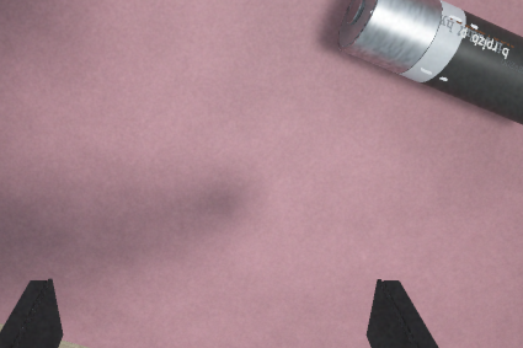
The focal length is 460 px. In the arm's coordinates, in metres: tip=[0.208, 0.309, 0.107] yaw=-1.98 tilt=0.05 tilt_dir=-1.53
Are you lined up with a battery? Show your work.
Battery: at (437, 46)
Spot straight below the gripper: (206, 181)
Gap right in the image: about 0.060 m
Gap up in the image: about 0.046 m
Image right, in the arm's axes = (cos(yaw), sin(yaw)) = (cos(-1.98), sin(-1.98)) = (-0.398, -0.917)
Image up, in the arm's axes = (-sin(yaw), cos(yaw)) = (0.917, -0.398)
Move = gap right * image right + gap up * image up = 0.060 * (-0.398, -0.917) + 0.046 * (0.917, -0.398) = (0.018, -0.073) m
Target = tip + move = (0.208, 0.309) + (0.018, -0.073) = (0.226, 0.236) m
Length of the move = sqrt(0.018^2 + (-0.073)^2) = 0.075 m
Lined up (within 0.02 m)? 0.075 >= 0.02, so no
